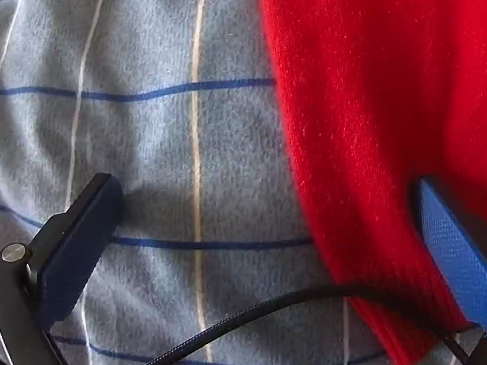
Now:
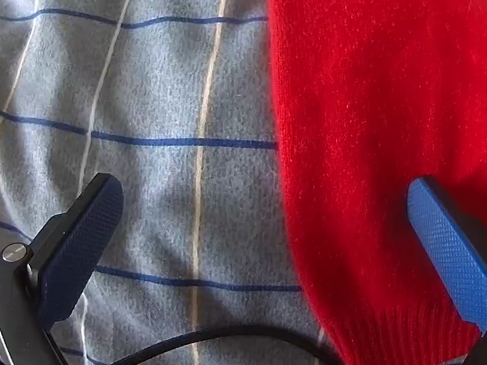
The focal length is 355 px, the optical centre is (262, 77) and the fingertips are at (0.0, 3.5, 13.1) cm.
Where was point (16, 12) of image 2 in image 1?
out of view
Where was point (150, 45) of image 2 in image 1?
[137, 2]
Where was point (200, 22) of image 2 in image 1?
out of view
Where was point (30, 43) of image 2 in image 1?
[16, 17]
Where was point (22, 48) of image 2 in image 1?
[9, 23]
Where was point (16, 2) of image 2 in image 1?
out of view
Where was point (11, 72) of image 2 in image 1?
out of view
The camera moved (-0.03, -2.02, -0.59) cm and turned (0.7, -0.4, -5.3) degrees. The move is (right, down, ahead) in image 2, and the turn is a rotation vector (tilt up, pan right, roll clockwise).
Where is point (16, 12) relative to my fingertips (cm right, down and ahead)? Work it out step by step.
In image 1: out of view, so can't triangulate
Depth ≈ 15.3 cm
Right of the camera ≈ -13.0 cm
Down from the camera ≈ -3.5 cm
Offset = (right, down, depth) - fingertips = (-13.0, -3.5, 15.3) - (0.0, 3.5, 13.1) = (-13.0, -7.0, 2.2) cm
Between the fingers? no
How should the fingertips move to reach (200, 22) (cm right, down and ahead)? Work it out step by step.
In image 1: out of view, so can't triangulate
Depth ≈ 14.6 cm
Right of the camera = (x - centre x) × depth / focal length = (200 - 262) × 14.6 / 355 = -2.5 cm
Down from the camera = (y - centre y) × depth / focal length = (22 - 77) × 14.6 / 355 = -2.3 cm
Offset = (right, down, depth) - fingertips = (-2.5, -2.3, 14.6) - (0.0, 3.5, 13.1) = (-2.5, -5.8, 1.5) cm
Between the fingers? no
